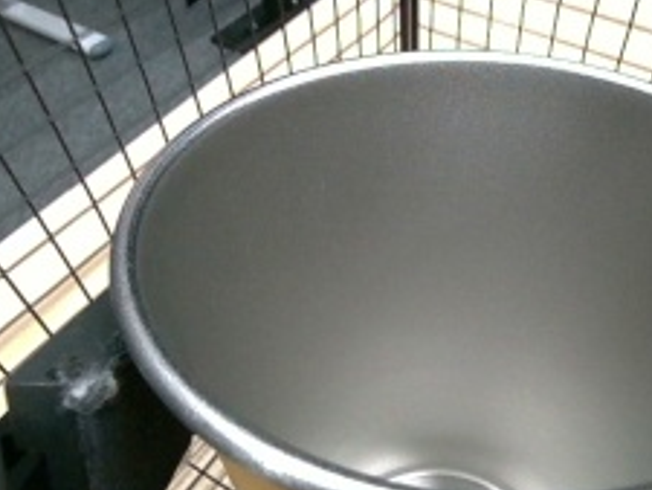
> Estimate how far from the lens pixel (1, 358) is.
24.4 centimeters.
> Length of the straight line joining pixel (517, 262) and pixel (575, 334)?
1.5 centimeters.
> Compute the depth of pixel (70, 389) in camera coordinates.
6.6 centimeters.
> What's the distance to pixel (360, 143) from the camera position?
9.6 centimeters.
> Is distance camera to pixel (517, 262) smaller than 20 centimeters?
Yes.
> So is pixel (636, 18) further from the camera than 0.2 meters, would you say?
Yes.
